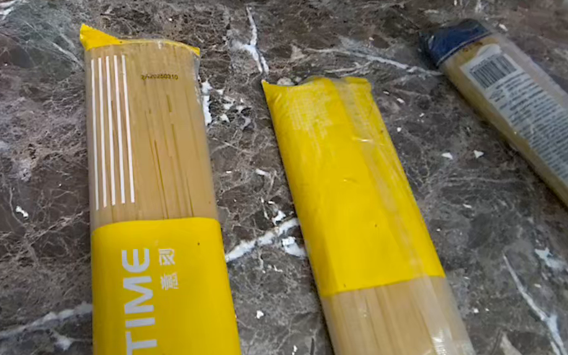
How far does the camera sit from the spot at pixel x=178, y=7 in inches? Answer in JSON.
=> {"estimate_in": 13.8}
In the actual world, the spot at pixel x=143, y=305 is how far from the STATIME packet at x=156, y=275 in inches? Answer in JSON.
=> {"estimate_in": 0.7}
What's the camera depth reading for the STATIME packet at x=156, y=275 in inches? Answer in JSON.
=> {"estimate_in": 8.7}
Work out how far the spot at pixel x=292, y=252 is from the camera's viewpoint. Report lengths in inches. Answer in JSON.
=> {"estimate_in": 11.5}
